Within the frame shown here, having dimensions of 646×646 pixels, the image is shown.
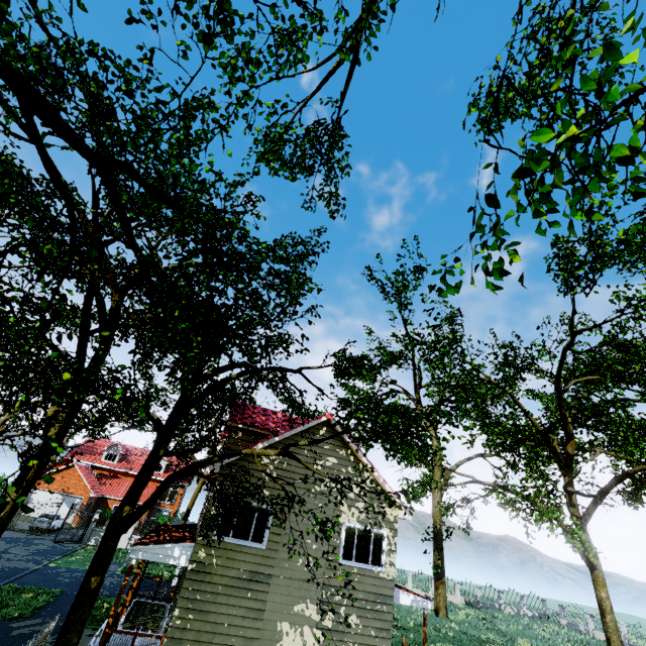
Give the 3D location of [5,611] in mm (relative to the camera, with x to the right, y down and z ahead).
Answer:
(-12869, 11682, 13094)

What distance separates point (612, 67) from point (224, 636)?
54.3 feet

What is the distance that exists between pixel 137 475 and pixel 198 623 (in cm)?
657

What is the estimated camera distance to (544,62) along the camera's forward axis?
42.6 ft

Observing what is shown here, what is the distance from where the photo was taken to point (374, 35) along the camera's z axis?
36.1 ft

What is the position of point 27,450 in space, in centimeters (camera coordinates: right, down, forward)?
(-532, 230, 582)

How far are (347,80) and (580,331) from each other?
17.3 m

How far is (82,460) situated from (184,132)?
48532 millimetres

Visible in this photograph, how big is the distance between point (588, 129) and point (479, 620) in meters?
41.4

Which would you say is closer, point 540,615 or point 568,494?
point 568,494

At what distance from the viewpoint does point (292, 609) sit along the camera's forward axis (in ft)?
38.1

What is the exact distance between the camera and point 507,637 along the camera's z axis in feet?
84.1

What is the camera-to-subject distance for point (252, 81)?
13812 mm

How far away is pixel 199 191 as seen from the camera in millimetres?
6262

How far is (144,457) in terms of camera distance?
46.2m

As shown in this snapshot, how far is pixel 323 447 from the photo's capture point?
14.5m

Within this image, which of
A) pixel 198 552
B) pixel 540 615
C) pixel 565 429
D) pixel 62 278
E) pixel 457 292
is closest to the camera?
pixel 62 278

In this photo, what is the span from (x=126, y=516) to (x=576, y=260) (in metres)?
19.2

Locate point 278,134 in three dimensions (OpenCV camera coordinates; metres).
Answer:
(-2.47, -10.34, 17.73)

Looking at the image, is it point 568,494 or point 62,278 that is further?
point 568,494

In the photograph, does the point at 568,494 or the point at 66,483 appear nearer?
the point at 568,494

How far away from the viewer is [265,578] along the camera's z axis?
1174cm

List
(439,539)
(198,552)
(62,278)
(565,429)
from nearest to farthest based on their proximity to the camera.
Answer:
(62,278) → (198,552) → (565,429) → (439,539)
